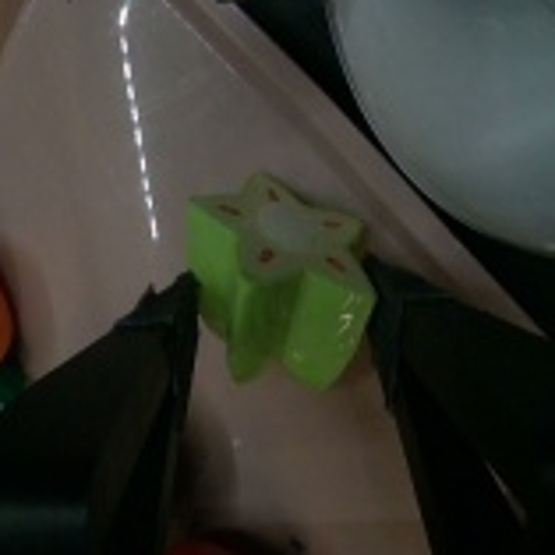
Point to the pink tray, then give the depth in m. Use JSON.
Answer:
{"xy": [83, 61], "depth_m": 0.171}

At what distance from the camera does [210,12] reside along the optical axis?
149 millimetres

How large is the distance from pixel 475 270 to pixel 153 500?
87 mm

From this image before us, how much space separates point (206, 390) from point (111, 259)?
0.046 metres

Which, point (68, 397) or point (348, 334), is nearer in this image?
point (68, 397)

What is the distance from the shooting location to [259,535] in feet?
0.610

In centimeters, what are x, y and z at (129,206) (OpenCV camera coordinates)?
(-4.8, -1.7, 17.7)

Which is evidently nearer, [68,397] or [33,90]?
[68,397]

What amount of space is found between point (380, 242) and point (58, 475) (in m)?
0.102

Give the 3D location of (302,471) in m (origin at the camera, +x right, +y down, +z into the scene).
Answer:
(0.008, 0.045, 0.176)

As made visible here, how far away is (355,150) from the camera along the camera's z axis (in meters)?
0.144

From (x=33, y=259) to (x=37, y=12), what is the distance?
0.064 meters

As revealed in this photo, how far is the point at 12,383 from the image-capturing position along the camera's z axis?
0.196 m

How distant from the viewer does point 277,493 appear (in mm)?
180

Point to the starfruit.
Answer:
(284, 284)

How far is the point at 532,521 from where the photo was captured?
0.249ft

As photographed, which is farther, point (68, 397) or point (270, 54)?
point (270, 54)

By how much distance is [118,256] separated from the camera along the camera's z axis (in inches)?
7.17

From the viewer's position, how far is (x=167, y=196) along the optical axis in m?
0.172
